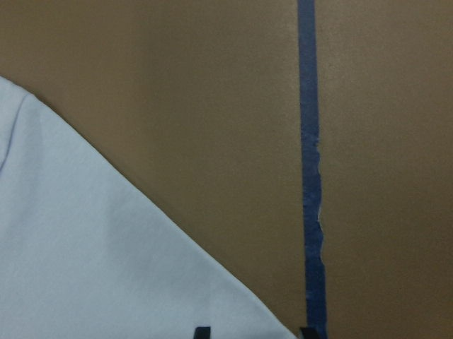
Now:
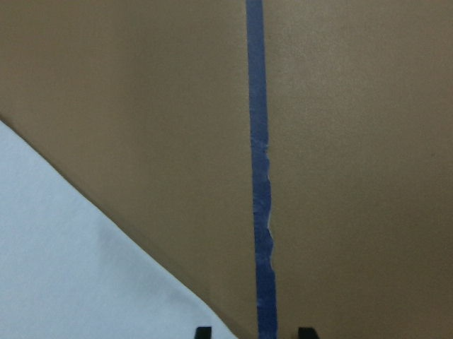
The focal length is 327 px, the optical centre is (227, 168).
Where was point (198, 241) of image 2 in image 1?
[247, 232]
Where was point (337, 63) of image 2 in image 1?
[390, 58]
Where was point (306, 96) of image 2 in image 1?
[358, 90]
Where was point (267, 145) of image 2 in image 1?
[317, 139]
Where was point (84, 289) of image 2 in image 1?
[133, 275]
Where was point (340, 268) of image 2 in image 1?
[391, 262]
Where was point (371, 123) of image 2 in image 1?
[425, 119]
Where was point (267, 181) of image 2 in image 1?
[318, 175]
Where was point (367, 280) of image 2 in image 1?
[419, 275]
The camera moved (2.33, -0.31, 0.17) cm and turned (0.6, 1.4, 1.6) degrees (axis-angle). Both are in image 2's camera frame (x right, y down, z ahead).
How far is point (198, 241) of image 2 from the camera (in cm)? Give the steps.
In image 1: (247, 232)
Lens distortion: small
With the camera's turn undone = (247, 232) rotated by (-0.6, -1.4, -1.6) degrees = (241, 235)
Shift in x = 241 - 198 = 43 px
Pixels from centre = 241 - 227 = 14 px
Depth = (focal length * move right - pixels from centre * move ahead) / shift = (327 * 2.33 - 14 * 0.17) / 43 = (761.91 - 2.38) / 43 = 759.53 / 43 = 17.7 cm
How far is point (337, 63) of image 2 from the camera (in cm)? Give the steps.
In image 1: (390, 58)
Lens distortion: small
With the camera's turn undone = (390, 58) rotated by (-0.6, -1.4, -1.6) degrees = (377, 59)
Shift in x = 377 - 337 = 40 px
Pixels from centre = 377 - 227 = 150 px
Depth = (focal length * move right - pixels from centre * move ahead) / shift = (327 * 2.33 - 150 * 0.17) / 40 = (761.91 - 25.5) / 40 = 736.41 / 40 = 18.4 cm
